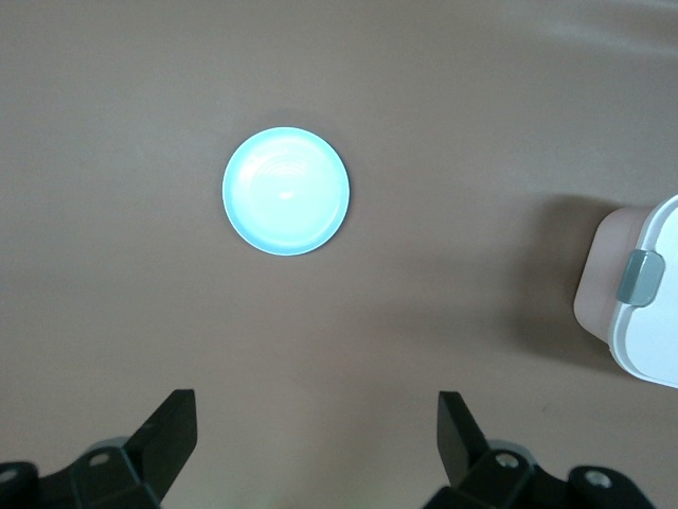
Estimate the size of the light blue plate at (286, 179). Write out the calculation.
True size: about 18.5 cm
Opposite edges: (286, 127), (286, 255)
Size in pixels = 255 - 127 = 128 px
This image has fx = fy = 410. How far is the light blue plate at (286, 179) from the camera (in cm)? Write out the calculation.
Distance = focal length * true size / size in pixels = 410 * 18.5 / 128 = 59.3 cm
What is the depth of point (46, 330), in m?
0.645
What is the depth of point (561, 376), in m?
0.661
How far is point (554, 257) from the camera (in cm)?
63.3
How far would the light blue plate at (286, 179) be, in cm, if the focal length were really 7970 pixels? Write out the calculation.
Distance = focal length * true size / size in pixels = 7970 * 18.5 / 128 = 1151.9 cm
